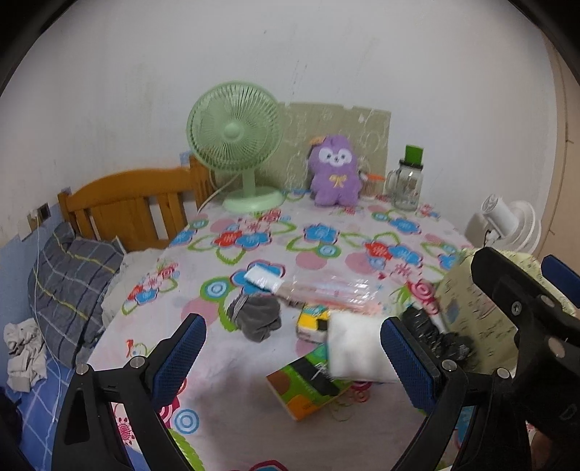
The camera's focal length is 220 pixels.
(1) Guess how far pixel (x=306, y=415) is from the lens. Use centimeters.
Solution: approx. 15.8 centimetres
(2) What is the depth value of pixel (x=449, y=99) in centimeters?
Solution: approx. 48.4 centimetres
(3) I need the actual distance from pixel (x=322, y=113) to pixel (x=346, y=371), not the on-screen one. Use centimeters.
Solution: approx. 66.3 centimetres
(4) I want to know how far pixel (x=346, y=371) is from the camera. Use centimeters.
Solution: approx. 16.8 centimetres
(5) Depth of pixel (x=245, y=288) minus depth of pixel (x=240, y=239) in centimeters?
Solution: approx. -12.3 centimetres
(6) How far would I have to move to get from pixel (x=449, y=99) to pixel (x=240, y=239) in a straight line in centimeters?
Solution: approx. 81.9 centimetres
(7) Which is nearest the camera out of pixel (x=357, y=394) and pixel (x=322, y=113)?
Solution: pixel (x=357, y=394)
